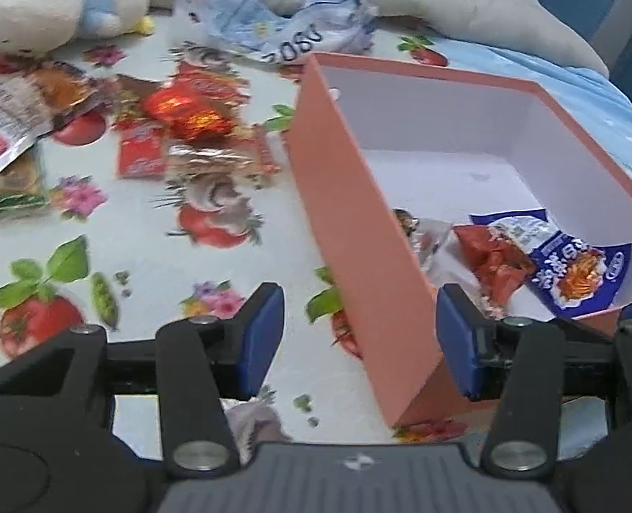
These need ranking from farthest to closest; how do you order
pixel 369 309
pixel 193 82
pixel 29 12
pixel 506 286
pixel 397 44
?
1. pixel 397 44
2. pixel 193 82
3. pixel 29 12
4. pixel 506 286
5. pixel 369 309

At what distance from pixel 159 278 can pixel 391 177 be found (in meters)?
0.294

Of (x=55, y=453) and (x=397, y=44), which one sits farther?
(x=397, y=44)

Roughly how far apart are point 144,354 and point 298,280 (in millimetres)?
369

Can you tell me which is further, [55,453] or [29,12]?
[29,12]

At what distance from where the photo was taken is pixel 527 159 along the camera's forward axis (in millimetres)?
649

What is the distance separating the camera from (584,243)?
1.709 ft

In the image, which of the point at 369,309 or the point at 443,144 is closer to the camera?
the point at 369,309

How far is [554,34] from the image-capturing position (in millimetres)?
964

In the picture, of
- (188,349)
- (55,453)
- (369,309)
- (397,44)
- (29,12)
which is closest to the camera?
(55,453)

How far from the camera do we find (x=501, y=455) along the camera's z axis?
64 millimetres

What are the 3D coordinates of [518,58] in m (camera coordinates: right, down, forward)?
(0.388, -0.373, 0.927)

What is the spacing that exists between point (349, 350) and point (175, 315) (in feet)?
0.453

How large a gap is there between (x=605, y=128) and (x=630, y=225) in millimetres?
458

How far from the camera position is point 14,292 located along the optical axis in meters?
0.376

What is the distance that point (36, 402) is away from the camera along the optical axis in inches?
2.79

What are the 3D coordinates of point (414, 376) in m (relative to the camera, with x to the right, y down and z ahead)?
(0.063, 0.080, 0.344)

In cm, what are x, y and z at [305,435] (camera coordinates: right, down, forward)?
(-0.9, 12.7, 36.7)

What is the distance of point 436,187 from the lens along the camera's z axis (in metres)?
0.610

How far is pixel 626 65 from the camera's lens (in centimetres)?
223.4

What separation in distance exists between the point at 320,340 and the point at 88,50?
1.571 ft

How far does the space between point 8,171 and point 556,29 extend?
1039 millimetres

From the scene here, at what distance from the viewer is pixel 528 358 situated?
3.51 inches
